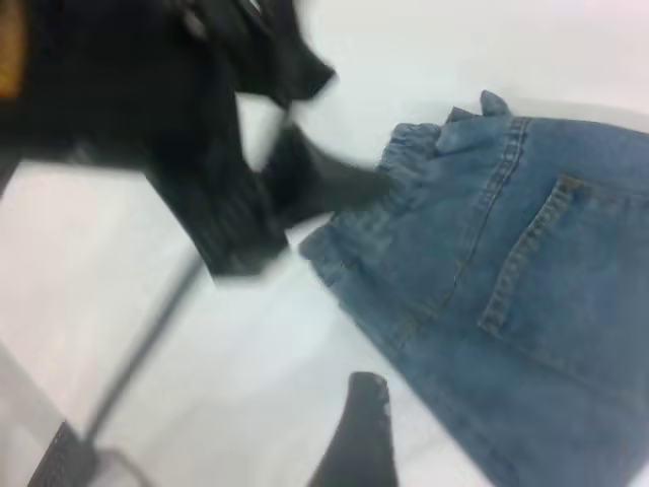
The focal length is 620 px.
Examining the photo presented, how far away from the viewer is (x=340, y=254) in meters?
0.473

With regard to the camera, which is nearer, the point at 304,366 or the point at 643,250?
the point at 643,250

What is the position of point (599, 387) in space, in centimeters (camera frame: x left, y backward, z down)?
(-16.6, -36.7, 8.1)

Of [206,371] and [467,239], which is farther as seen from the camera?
[206,371]

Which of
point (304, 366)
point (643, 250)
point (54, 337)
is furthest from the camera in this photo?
point (54, 337)

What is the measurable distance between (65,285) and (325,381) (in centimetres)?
40.4

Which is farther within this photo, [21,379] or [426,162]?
[21,379]

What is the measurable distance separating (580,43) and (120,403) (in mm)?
536

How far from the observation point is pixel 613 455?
14.13 inches

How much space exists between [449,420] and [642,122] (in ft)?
0.756

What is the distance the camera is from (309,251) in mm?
485

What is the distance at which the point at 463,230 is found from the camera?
434mm

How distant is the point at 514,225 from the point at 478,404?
4.79 inches

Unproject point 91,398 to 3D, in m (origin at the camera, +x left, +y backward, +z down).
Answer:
(0.246, -0.674, 0.162)

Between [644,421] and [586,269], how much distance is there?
3.66 inches

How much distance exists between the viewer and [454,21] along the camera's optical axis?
19.65 inches

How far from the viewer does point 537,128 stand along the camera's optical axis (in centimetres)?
42.2

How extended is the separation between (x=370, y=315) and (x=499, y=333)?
96mm

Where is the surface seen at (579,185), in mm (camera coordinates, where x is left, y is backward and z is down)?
(-166, -397, -41)

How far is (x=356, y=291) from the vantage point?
46.6 centimetres

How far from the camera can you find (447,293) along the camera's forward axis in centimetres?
43.3

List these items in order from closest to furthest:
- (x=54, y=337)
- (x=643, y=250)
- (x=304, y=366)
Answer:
(x=643, y=250)
(x=304, y=366)
(x=54, y=337)

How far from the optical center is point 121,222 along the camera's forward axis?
0.714 m
